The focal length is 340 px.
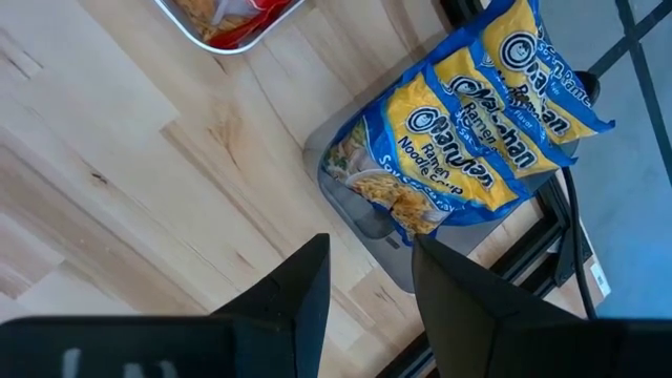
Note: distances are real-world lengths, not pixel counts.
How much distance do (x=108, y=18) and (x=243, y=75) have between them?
0.089m

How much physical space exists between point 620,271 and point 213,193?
2287 mm

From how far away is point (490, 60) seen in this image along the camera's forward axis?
0.214 metres

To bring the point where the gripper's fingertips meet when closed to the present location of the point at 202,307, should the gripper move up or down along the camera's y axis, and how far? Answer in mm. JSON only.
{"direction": "down", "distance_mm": 81}

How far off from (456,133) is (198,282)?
0.763ft

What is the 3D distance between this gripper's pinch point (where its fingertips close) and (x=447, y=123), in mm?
148

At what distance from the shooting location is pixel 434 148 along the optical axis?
0.788ft

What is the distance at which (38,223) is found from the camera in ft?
0.762

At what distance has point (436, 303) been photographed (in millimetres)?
84

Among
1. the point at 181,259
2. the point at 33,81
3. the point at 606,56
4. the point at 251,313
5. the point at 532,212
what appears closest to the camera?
the point at 251,313

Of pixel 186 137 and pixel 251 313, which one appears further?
pixel 186 137

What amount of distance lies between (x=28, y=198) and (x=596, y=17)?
5.928ft

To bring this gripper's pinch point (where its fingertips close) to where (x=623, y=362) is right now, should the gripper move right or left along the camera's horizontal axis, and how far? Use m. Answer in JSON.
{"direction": "right", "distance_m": 0.020}

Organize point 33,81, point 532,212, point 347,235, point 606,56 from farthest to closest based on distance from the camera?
point 606,56, point 532,212, point 347,235, point 33,81

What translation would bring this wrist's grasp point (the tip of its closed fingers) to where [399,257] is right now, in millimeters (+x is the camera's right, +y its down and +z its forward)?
(39, 38, 175)

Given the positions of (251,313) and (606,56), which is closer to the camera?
(251,313)

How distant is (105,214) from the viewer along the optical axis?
24.5 centimetres

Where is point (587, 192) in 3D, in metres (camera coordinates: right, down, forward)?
(1.162, 0.013, 1.580)

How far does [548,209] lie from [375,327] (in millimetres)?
229

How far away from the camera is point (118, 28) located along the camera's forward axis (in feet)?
0.725

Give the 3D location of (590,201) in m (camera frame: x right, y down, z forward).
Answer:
(1.194, 0.053, 1.603)

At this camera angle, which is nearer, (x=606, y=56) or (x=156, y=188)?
(x=156, y=188)

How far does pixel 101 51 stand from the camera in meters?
0.221

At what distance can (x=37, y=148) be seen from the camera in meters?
0.222

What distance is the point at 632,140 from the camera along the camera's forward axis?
159.3 cm

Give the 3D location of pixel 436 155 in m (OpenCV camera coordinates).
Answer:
(0.069, -0.024, 0.244)

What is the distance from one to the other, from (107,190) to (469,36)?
0.265 meters
